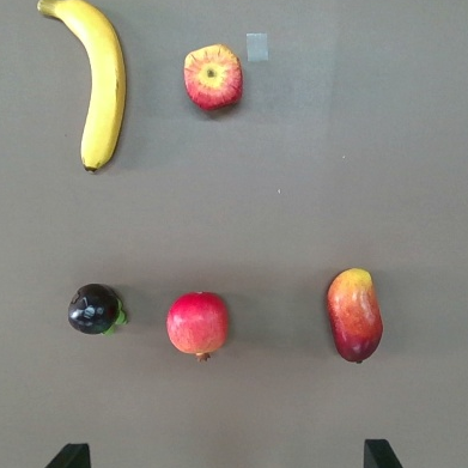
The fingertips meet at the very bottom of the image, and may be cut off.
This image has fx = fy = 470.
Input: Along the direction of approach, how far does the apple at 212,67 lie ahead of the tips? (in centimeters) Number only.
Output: 34.9
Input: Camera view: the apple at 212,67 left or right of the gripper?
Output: left
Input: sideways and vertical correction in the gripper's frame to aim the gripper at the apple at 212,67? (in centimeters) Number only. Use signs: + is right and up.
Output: -4.1, 25.5
